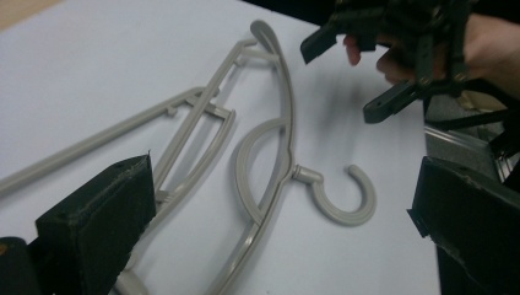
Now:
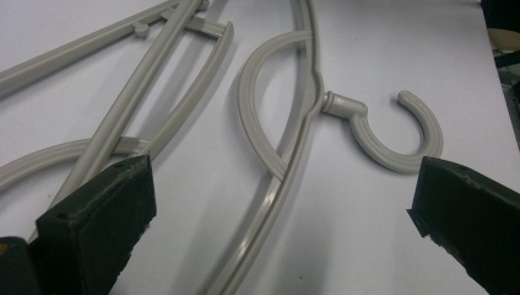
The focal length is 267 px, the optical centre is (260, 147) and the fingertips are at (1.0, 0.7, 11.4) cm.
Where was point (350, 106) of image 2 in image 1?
[311, 176]
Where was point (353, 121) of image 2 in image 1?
[313, 186]
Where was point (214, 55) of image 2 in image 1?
[222, 131]
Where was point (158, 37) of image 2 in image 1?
[189, 116]
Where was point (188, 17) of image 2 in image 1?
[207, 103]
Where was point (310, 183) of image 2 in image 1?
[279, 231]
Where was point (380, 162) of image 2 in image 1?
[331, 217]
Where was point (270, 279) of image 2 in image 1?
[248, 290]
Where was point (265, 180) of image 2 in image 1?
[248, 226]
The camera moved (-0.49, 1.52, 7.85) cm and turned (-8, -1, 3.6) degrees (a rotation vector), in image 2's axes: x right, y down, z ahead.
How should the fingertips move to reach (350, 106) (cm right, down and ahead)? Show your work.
In image 1: (311, 176)
Lens distortion: small
Corrected for the turn = (311, 176) rotated by (8, 1, -3.6) degrees = (316, 135)
Disparity in x = 316 - 350 = -34 px
Pixels from centre = 316 - 260 = 56 px
Depth = (focal length * move right - pixels from centre * move ahead) / disparity = (267 * (-0.49) - 56 * 7.85) / (-34) = (-130.83 - 439.6) / (-34) = -570.43 / (-34) = 16.8 cm
Right of the camera = (x - centre x) * depth / focal length = (350 - 260) * 16.8 / 267 = 5.7 cm
Down from the camera = (y - centre y) * depth / focal length = (106 - 147) * 16.8 / 267 = -2.6 cm
From the fingertips = (right, down, depth) - fingertips = (5.7, -2.6, 16.8) - (1.0, 0.7, 11.4) = (4.7, -3.3, 5.4) cm
Between the fingers? no
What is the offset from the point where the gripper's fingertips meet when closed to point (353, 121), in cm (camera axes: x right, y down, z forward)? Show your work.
In image 1: (313, 186)
Lens distortion: small
Corrected for the turn = (313, 186) rotated by (8, 1, -3.6) degrees = (318, 145)
Disparity in x = 318 - 353 = -35 px
Pixels from centre = 318 - 260 = 58 px
Depth = (focal length * move right - pixels from centre * move ahead) / disparity = (267 * (-0.49) - 58 * 7.85) / (-35) = (-130.83 - 455.3) / (-35) = -586.13 / (-35) = 16.7 cm
Right of the camera = (x - centre x) * depth / focal length = (353 - 260) * 16.7 / 267 = 5.8 cm
Down from the camera = (y - centre y) * depth / focal length = (121 - 147) * 16.7 / 267 = -1.6 cm
From the fingertips = (right, down, depth) - fingertips = (5.8, -1.6, 16.7) - (1.0, 0.7, 11.4) = (4.8, -2.3, 5.3) cm
Between the fingers? no
